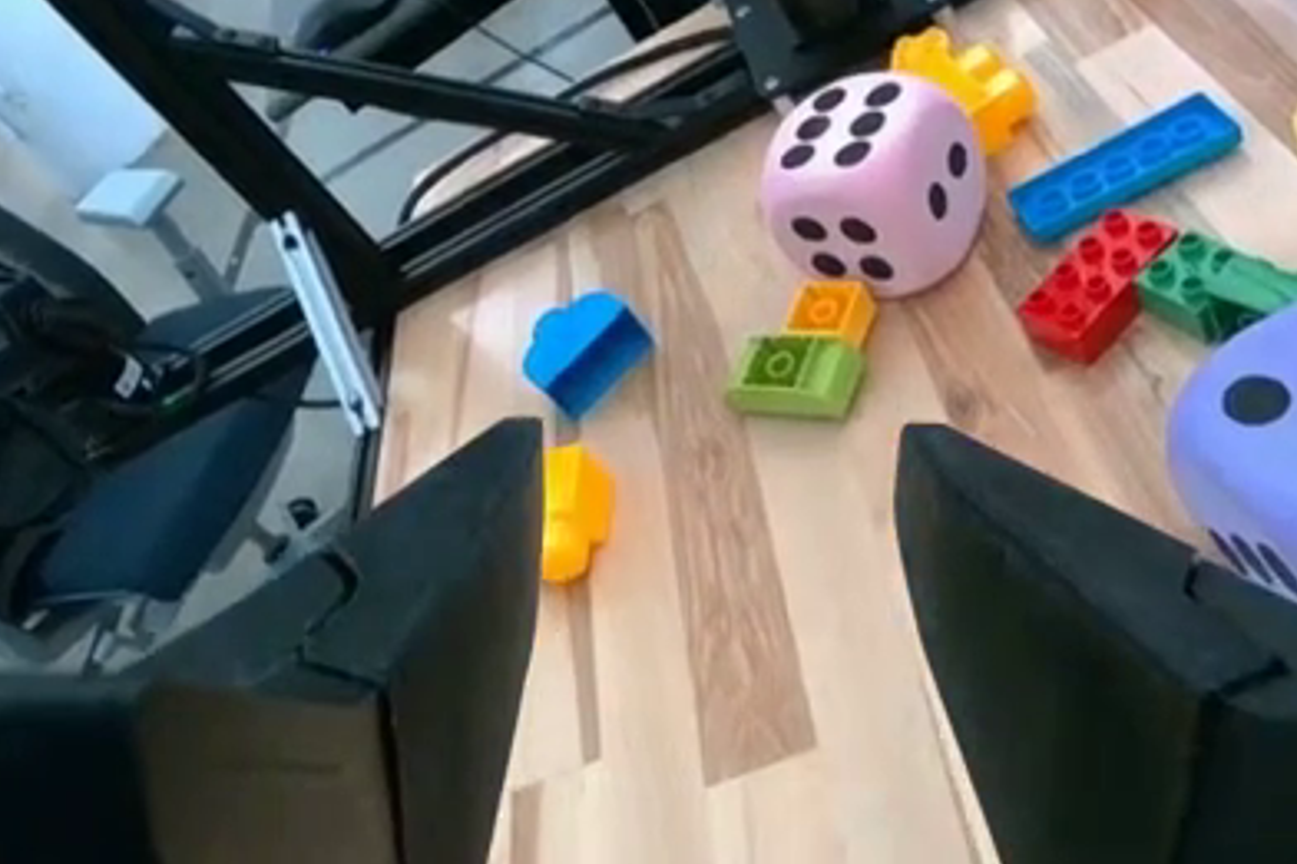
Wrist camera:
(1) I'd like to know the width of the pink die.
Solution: Around 10.3 centimetres across.
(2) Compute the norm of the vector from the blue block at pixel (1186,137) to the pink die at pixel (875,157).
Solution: The distance is about 13.5 centimetres.
